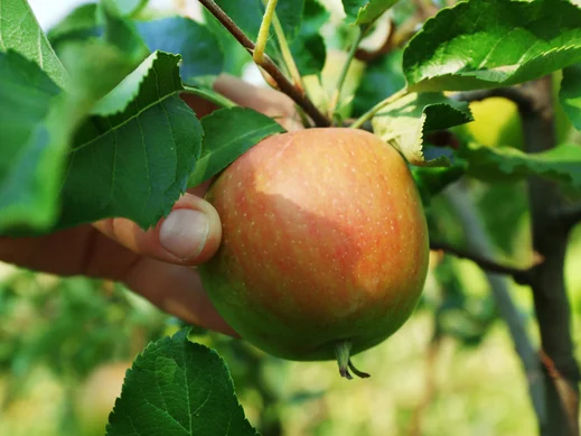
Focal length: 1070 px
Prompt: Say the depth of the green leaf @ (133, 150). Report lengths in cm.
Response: approx. 29.4 cm

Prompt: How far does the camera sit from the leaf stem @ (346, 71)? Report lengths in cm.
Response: approx. 36.9 cm

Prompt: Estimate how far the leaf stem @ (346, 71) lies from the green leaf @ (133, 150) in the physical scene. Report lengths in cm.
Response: approx. 10.1 cm

